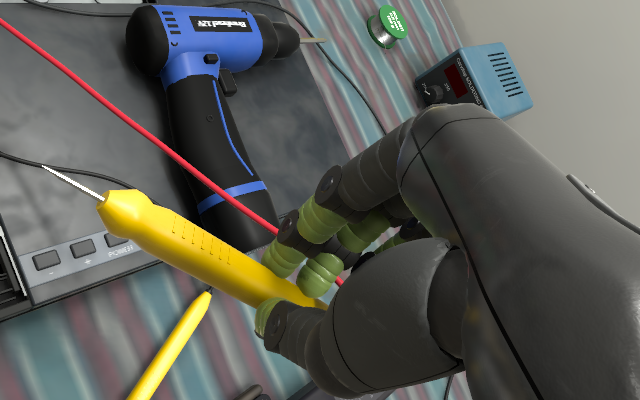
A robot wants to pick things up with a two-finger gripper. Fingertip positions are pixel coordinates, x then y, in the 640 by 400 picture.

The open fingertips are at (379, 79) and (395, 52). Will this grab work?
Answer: No

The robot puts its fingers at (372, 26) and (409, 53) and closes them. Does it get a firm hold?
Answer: No

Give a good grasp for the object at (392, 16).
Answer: [[367, 9], [398, 51]]

